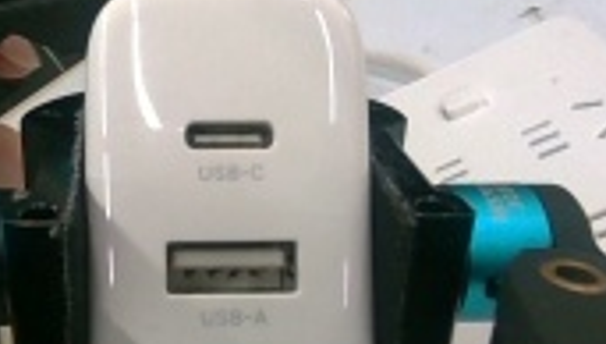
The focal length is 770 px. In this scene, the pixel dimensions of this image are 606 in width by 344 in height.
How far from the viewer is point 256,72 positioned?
0.10 m

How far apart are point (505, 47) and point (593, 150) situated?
0.219 ft

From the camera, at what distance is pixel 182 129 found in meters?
0.09

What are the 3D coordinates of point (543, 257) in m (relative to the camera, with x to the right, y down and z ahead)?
(0.024, 0.009, 0.086)

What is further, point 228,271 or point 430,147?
point 430,147

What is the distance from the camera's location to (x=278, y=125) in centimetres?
9.6

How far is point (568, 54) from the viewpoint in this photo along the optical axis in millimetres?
255

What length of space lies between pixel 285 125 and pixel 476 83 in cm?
17.9

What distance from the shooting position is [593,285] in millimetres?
83

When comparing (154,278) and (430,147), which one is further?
(430,147)

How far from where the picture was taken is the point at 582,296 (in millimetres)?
79

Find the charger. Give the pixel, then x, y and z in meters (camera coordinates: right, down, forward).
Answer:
(228, 239), at (-0.009, 0.008, 0.094)

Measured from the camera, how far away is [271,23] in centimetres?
9.7

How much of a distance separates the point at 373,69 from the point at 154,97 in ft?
0.89

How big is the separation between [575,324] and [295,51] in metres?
0.04

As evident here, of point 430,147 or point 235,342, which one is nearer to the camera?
point 235,342

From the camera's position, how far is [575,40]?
25.9cm

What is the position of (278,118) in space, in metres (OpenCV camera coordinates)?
(-0.003, -0.006, 0.096)
